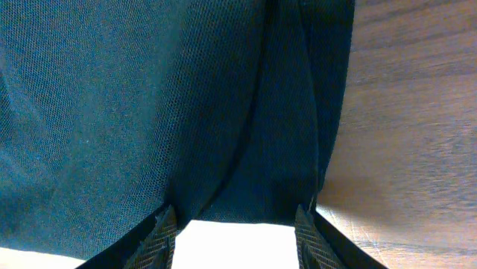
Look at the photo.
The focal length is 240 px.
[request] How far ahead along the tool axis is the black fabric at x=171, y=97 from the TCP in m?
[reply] 0.016 m.
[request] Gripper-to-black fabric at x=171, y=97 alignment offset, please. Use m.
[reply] Left 0.024 m, up 0.046 m.
